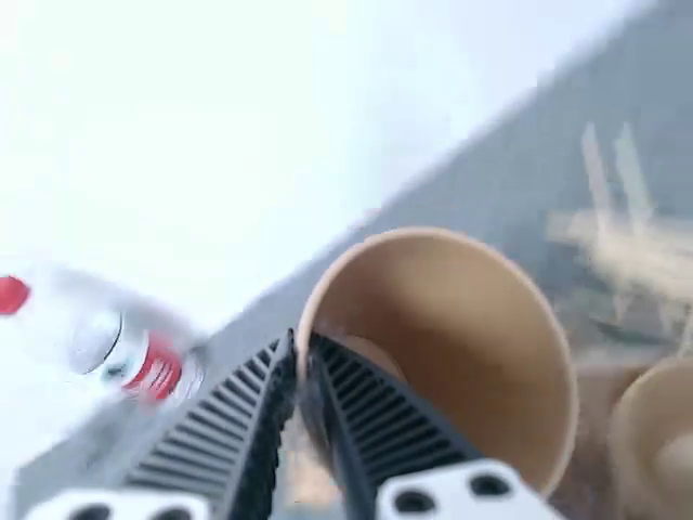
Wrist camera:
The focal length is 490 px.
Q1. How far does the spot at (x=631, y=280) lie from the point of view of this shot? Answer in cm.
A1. 37.9

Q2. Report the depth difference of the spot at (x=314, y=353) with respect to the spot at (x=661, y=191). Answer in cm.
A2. -28.2

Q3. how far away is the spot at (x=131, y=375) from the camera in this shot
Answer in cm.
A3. 48.6

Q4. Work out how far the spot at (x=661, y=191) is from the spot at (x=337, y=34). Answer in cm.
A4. 30.4

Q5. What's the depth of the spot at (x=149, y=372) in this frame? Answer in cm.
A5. 50.6

